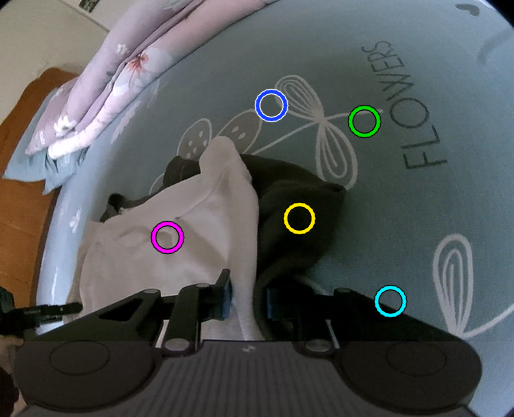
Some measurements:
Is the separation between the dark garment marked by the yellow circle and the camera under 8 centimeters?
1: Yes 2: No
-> 2
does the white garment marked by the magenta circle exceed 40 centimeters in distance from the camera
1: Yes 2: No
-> 2
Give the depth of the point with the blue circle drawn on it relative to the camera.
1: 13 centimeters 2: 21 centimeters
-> 2
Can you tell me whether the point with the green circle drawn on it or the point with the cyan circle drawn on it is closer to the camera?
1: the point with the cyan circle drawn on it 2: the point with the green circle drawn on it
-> 1
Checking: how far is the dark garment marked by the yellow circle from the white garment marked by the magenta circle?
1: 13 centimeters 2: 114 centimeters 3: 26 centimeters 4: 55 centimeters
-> 1
